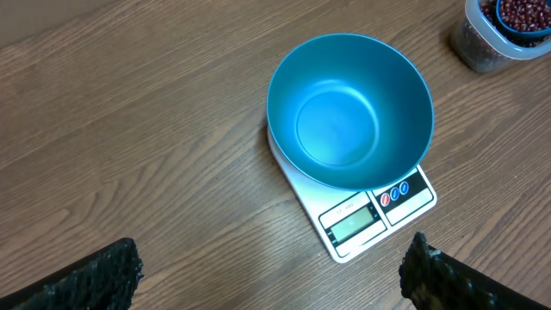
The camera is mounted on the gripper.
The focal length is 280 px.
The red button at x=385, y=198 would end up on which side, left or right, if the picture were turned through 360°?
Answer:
right
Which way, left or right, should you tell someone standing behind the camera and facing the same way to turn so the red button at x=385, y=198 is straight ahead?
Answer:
right
